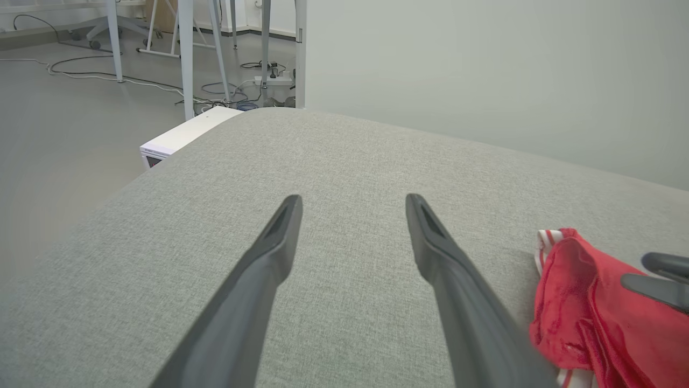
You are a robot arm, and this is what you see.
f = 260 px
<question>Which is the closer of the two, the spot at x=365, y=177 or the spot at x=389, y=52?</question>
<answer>spot at x=365, y=177</answer>
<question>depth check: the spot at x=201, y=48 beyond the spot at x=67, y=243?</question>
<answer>yes</answer>
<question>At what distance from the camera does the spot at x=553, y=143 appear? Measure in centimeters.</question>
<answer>64.5</answer>
